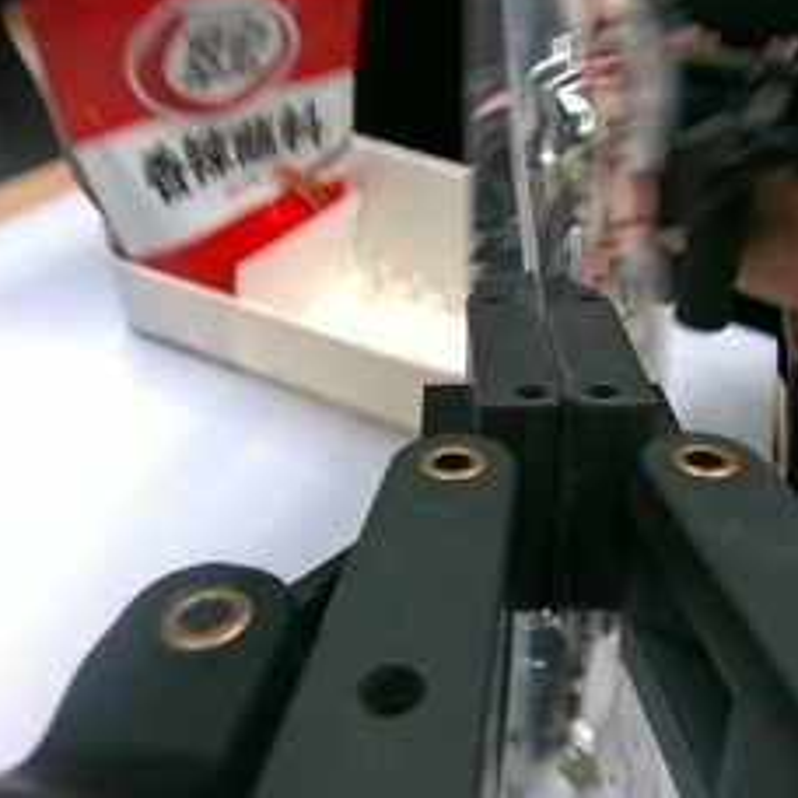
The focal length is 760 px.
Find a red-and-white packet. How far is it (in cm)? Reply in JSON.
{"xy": [197, 47], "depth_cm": 35.6}
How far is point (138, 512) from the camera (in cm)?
32.5
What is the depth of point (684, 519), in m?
0.070
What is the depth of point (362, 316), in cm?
46.7
